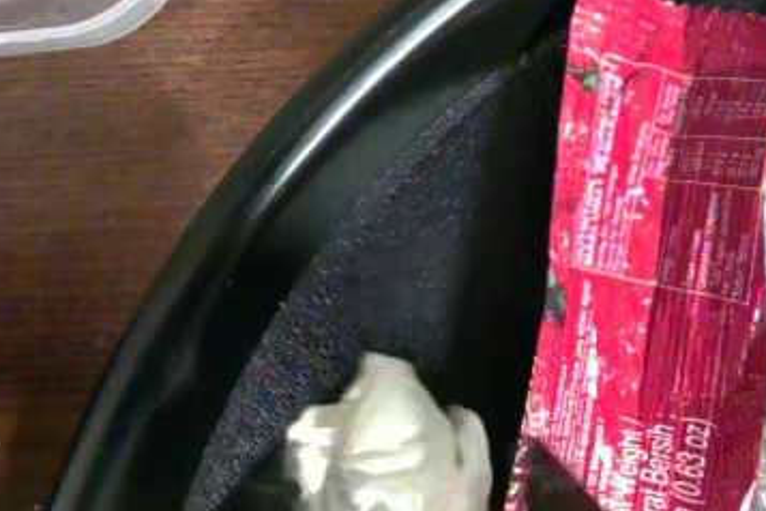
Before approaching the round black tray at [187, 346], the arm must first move 1.4 inches to the left and 0.2 inches up.
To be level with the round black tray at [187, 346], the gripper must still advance 0.9 inches.
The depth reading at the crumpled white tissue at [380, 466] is 3.8 inches.
